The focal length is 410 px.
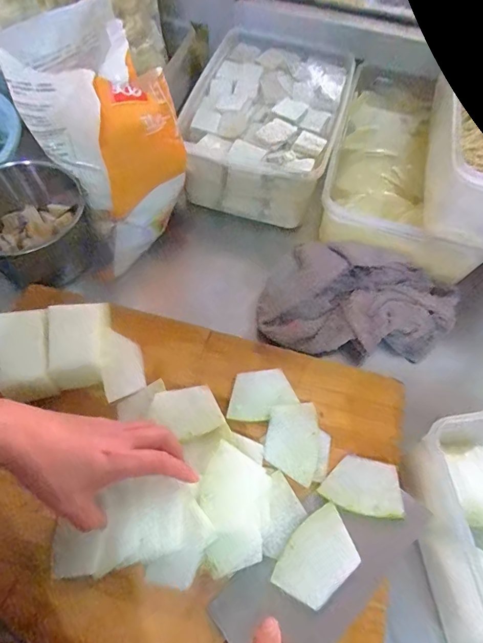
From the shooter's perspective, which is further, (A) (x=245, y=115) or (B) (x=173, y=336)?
(A) (x=245, y=115)

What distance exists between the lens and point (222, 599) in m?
0.341

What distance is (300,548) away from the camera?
1.141ft

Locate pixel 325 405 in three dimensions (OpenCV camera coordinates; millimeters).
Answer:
(87, 87, 427)

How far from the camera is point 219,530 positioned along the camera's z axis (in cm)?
34.4

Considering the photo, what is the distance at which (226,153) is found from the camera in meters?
0.488

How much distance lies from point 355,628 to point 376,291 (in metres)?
0.322

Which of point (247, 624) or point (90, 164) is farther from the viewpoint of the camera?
point (90, 164)

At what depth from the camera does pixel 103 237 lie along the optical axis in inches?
19.81

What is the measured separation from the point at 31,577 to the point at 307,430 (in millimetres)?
268

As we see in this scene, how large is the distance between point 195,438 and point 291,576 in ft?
0.467

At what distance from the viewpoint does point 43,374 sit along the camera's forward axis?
38.0cm

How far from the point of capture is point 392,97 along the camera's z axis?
571 mm

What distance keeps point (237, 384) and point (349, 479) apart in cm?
13.9

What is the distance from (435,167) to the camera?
0.446 m

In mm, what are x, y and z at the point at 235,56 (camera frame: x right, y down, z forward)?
(-8, -367, 570)

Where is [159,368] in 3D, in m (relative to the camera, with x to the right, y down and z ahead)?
(-0.086, 0.050, 0.433)

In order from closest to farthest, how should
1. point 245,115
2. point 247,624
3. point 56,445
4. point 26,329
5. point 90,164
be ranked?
point 56,445
point 247,624
point 26,329
point 90,164
point 245,115

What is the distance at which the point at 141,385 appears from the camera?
1.392 feet

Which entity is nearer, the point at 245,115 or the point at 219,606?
the point at 219,606

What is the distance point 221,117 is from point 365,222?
224mm

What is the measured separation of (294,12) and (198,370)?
53.9cm

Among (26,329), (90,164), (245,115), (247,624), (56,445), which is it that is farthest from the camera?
(245,115)
